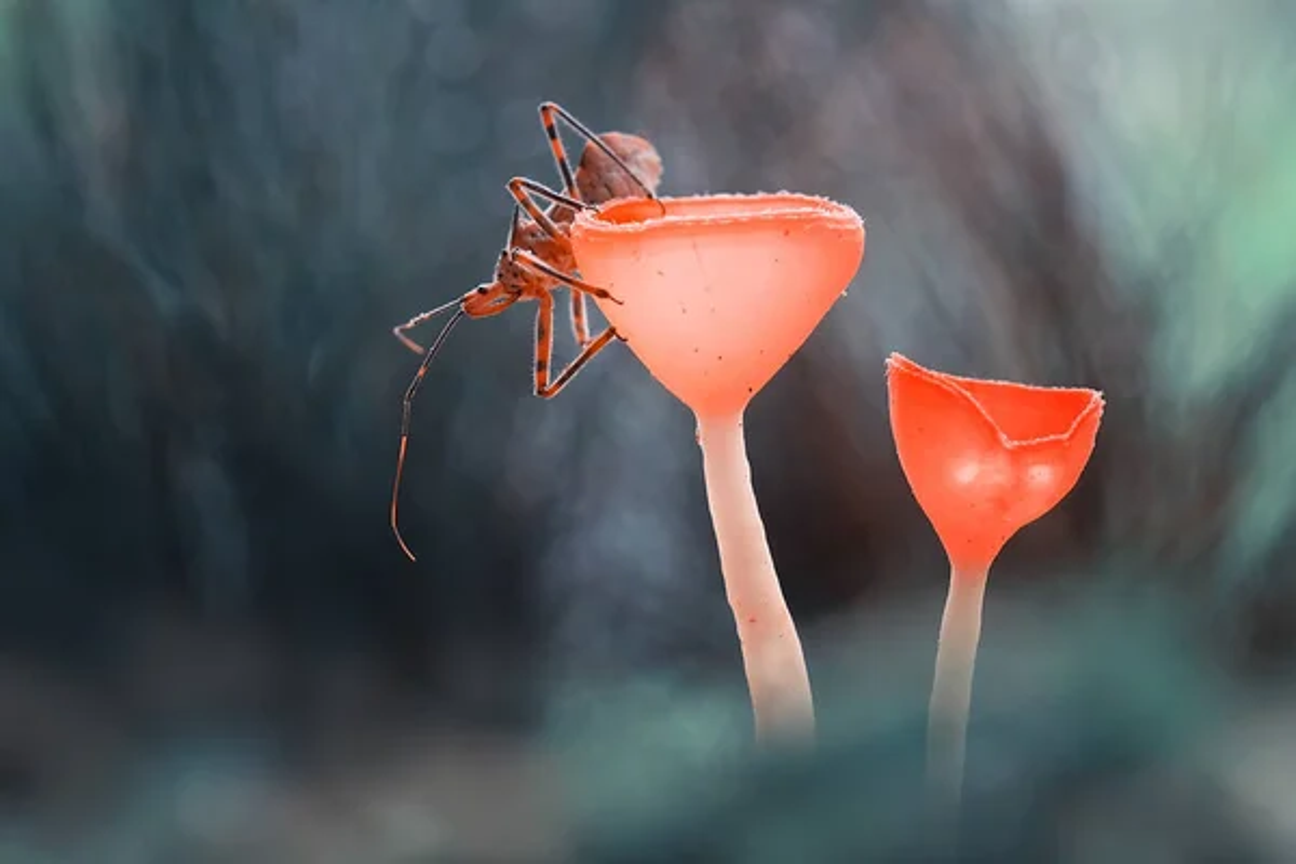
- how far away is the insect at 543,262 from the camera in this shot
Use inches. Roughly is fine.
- 5 in
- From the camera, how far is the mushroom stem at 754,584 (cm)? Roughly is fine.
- 11 cm
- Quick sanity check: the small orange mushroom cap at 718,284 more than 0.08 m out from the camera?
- yes
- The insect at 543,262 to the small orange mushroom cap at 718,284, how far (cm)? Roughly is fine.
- 3 cm
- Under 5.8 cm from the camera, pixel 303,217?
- no
